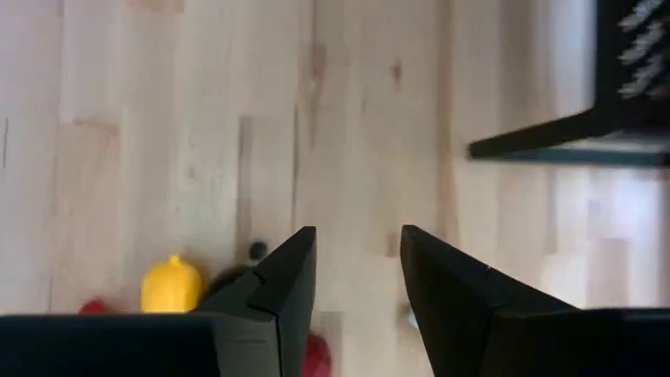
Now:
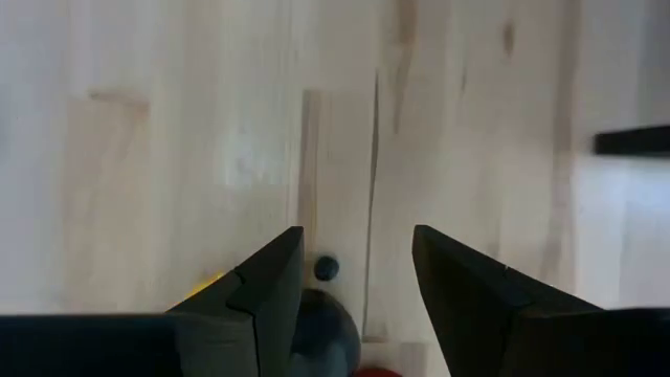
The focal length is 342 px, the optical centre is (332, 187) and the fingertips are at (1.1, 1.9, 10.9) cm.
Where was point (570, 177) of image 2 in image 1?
[450, 178]
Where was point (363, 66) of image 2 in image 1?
[283, 98]
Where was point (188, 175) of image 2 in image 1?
[151, 180]
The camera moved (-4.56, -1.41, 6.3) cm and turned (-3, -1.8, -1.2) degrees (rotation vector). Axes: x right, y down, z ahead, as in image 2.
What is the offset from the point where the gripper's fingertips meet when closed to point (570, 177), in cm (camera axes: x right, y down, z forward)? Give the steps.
In image 1: (450, 178)
Lens distortion: small
Without the rotation = (450, 178) rotated by (3, 1.8, 1.2) degrees = (463, 162)
Disparity in x = 463 - 570 = -107 px
Pixels from centre = 463 - 332 = 131 px
Depth = (focal length * move right - pixels from centre * move ahead) / disparity = (342 * (-4.56) - 131 * 6.3) / (-107) = (-1559.52 - 825.3) / (-107) = -2384.82 / (-107) = 22.3 cm
Right of the camera ~ 15.7 cm
Down from the camera ~ -0.6 cm
From the fingertips = (right, down, depth) - fingertips = (15.7, -0.6, 22.3) - (1.1, 1.9, 10.9) = (14.6, -2.5, 11.4) cm
Is that point where the fingertips would close? no
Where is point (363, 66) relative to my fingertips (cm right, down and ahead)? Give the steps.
In image 1: (283, 98)
Lens distortion: small
Without the rotation = (283, 98) rotated by (3, 1.8, 1.2) degrees = (295, 78)
Disparity in x = 295 - 363 = -68 px
Pixels from centre = 295 - 332 = -37 px
Depth = (focal length * move right - pixels from centre * move ahead) / disparity = (342 * (-4.56) - (-37) * 6.3) / (-68) = (-1559.52 - (-233.1)) / (-68) = -1326.42 / (-68) = 19.5 cm
Right of the camera = (x - centre x) * depth / focal length = (363 - 332) * 19.5 / 342 = 1.8 cm
Down from the camera = (y - centre y) * depth / focal length = (66 - 187) * 19.5 / 342 = -6.9 cm
From the fingertips = (right, down, depth) - fingertips = (1.8, -6.9, 19.5) - (1.1, 1.9, 10.9) = (0.7, -8.8, 8.6) cm
Is that point where the fingertips would close? no
